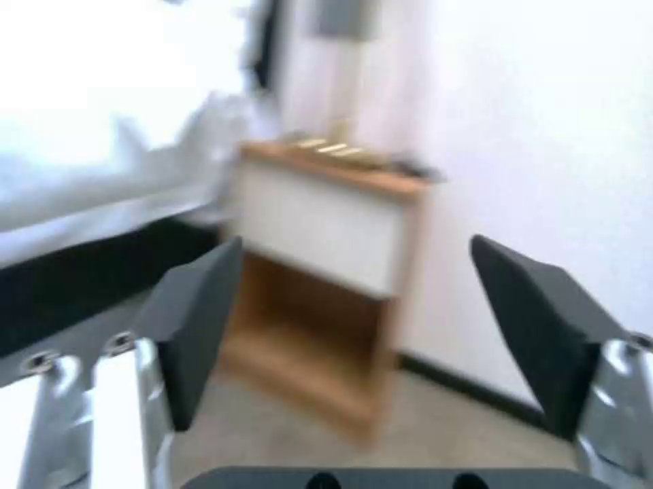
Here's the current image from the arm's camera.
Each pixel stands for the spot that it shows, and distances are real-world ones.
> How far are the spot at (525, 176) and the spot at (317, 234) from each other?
approx 54.4 cm
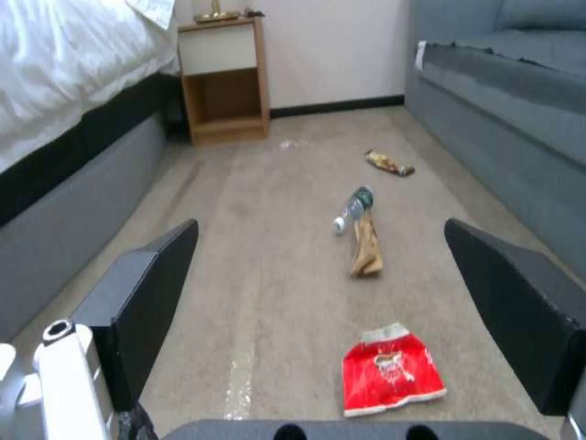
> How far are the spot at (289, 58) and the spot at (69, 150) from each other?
approx 125.1 cm
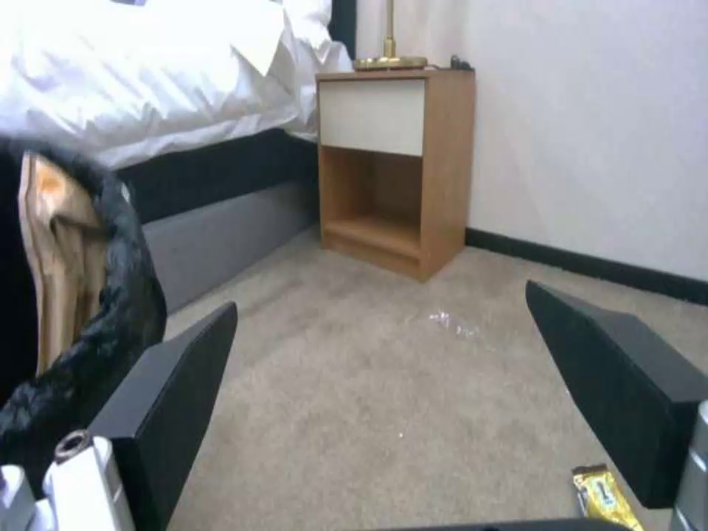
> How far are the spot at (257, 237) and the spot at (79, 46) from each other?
approx 59.0 cm
